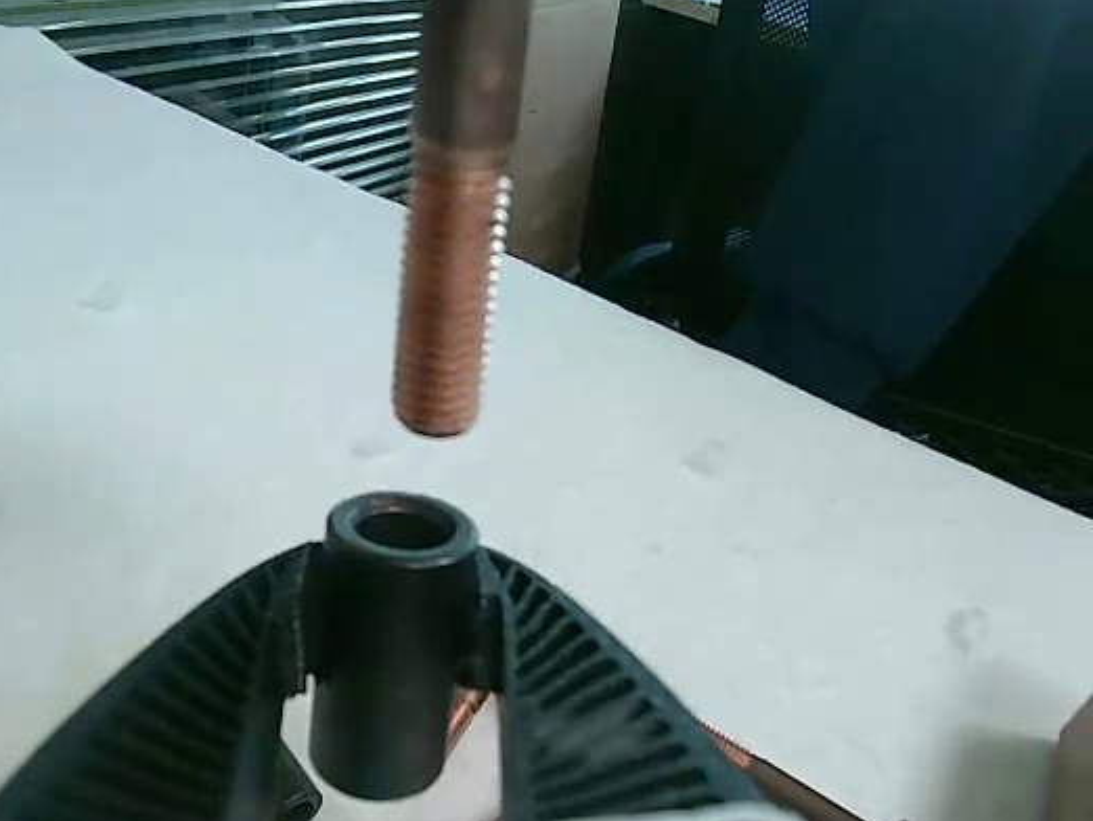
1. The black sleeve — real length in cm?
about 4.3 centimeters
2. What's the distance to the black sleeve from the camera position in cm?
about 12.3 centimeters
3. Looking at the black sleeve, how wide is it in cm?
about 2.3 centimeters
